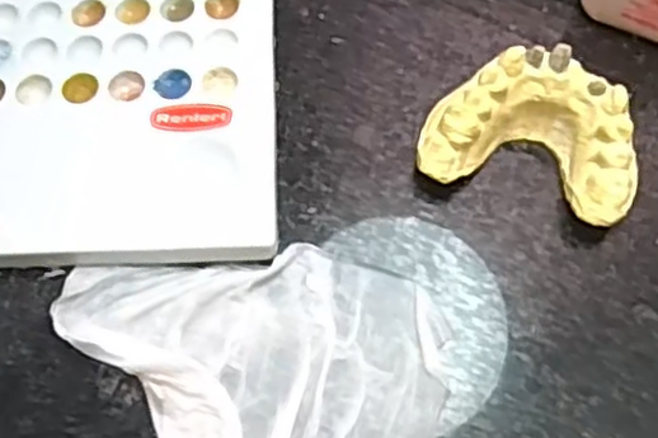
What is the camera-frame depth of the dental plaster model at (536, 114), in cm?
22.3
